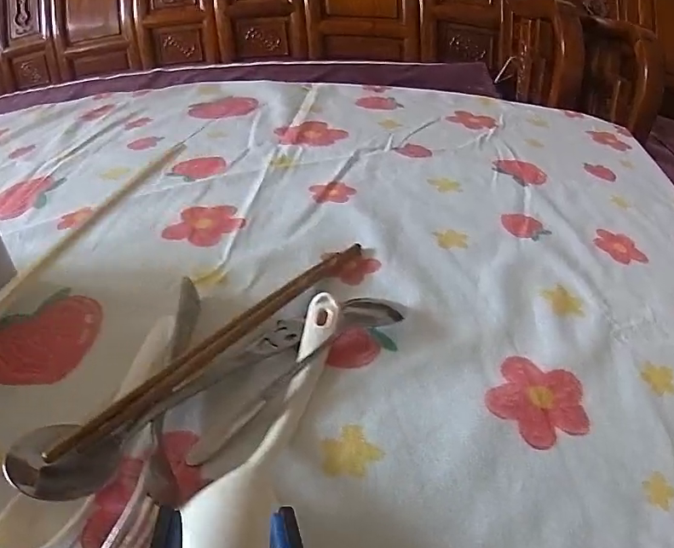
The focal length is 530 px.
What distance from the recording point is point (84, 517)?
0.178 metres

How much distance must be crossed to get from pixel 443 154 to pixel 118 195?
0.916 feet

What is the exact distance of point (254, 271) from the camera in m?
0.313

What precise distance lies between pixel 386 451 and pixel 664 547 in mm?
137

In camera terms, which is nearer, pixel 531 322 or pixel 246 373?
pixel 246 373

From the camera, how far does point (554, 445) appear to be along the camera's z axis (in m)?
0.217

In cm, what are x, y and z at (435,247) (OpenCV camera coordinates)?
(6.4, -1.9, 33.9)

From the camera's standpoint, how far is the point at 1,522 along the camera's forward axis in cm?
17.1

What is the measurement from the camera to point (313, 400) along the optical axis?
23.4 cm

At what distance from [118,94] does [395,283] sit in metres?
0.549

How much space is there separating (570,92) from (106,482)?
72.8 cm

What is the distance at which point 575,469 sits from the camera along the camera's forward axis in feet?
0.679

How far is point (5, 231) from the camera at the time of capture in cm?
37.2

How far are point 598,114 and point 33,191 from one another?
86.4cm

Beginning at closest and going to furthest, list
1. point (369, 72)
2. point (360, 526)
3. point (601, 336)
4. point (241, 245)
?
1. point (360, 526)
2. point (601, 336)
3. point (241, 245)
4. point (369, 72)

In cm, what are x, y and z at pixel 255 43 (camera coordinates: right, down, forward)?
(-17.2, -58.2, 121.7)

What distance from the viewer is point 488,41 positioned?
1.128 m

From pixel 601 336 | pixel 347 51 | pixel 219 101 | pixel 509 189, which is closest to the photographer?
pixel 601 336

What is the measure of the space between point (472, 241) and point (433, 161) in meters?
0.125

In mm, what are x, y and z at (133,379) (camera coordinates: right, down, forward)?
(-98, 49, 236)

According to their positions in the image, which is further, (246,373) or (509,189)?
(509,189)

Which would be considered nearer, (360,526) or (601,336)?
(360,526)

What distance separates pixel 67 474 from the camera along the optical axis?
17.4 cm
